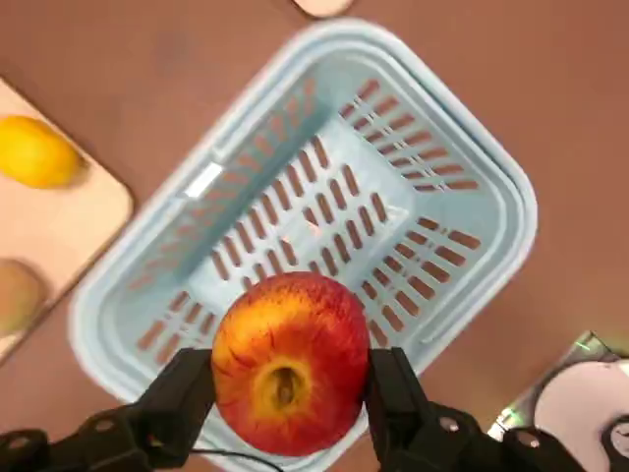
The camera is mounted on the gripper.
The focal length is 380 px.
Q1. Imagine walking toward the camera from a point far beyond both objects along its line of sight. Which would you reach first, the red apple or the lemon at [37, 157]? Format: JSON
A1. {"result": "the lemon"}

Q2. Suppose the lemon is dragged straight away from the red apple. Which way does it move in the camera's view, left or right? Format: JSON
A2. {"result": "left"}

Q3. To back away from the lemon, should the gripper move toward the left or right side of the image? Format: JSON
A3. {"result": "right"}

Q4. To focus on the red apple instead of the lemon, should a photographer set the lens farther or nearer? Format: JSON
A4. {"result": "nearer"}

